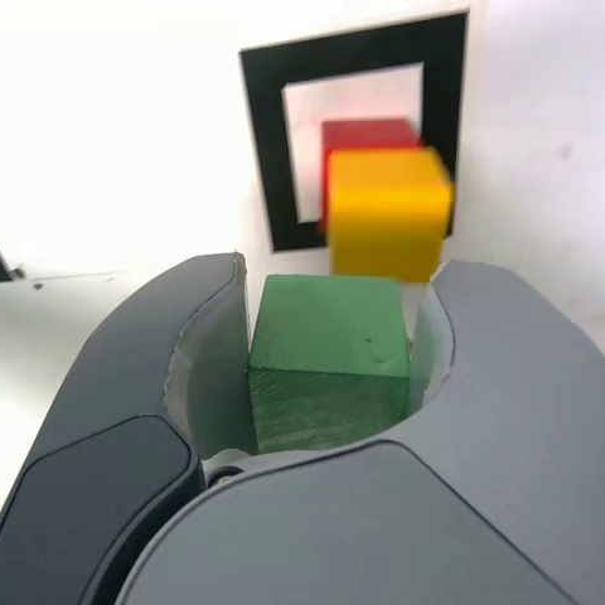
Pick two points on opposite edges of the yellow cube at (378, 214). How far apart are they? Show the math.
Real size ≈ 4.2 cm
Edge pixels: (328, 213), (450, 217)
Apparent size = √((450 - 328)² + (217 - 213)²) = 122 px
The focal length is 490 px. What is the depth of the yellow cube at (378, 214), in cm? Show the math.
Depth = focal length × real size / apparent size = 490 × 4.2 / 122 = 16.9 cm
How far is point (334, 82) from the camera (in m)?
0.223
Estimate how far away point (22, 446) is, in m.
0.428
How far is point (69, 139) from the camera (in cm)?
25.5
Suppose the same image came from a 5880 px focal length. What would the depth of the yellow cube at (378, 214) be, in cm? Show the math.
Depth = focal length × real size / apparent size = 5880 × 4.2 / 122 = 202.4 cm
